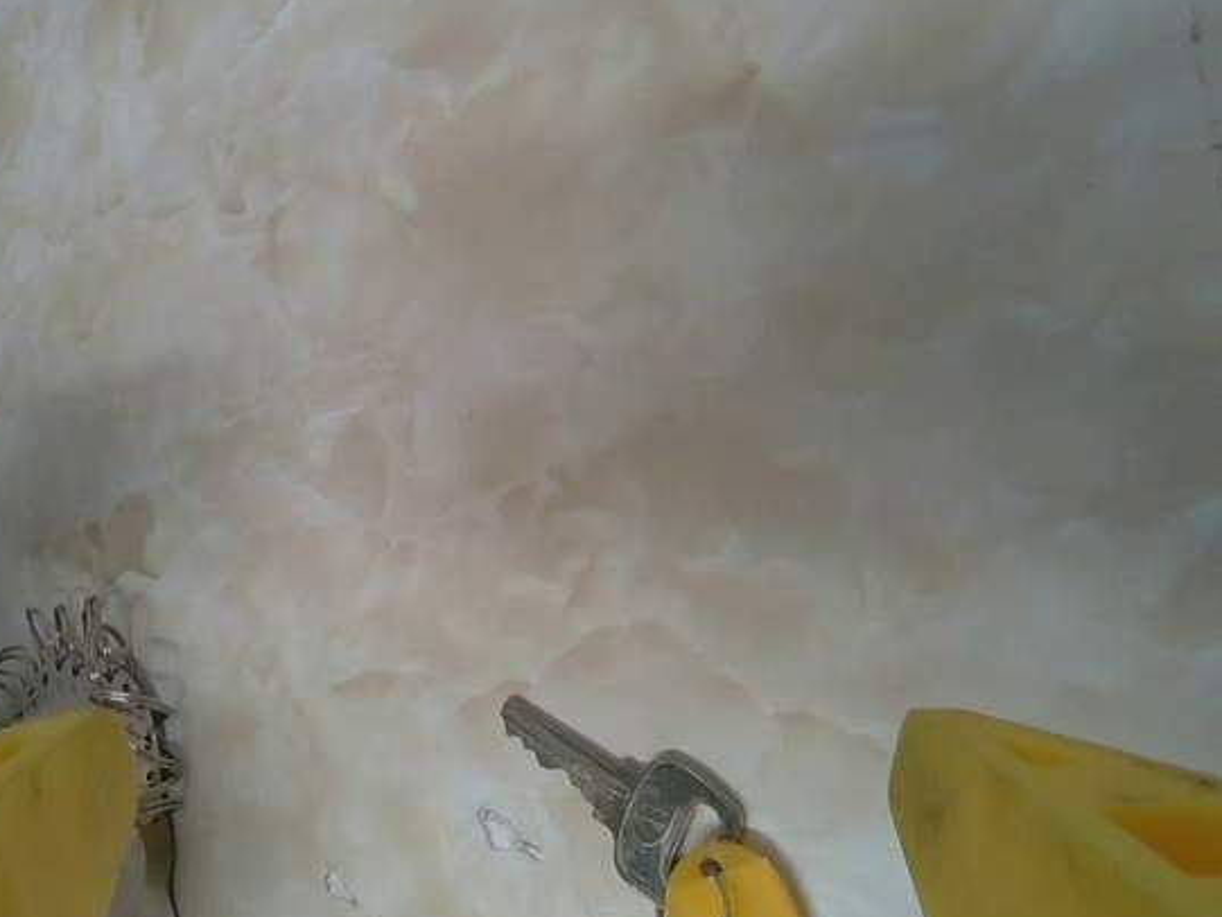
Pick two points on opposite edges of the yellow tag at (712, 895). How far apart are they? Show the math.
Physical size ≈ 2.2 cm
Edge pixels: (667, 895), (793, 895)
Apparent size = 793 - 667 = 126 px
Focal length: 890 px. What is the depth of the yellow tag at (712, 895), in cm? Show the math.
Depth = focal length * physical size / apparent size = 890 * 2.2 / 126 = 15.5 cm
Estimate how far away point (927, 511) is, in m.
0.140
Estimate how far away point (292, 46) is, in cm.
25.5
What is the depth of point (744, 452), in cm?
16.0
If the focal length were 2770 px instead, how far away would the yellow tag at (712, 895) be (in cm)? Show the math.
Depth = focal length * physical size / apparent size = 2770 * 2.2 / 126 = 48.4 cm
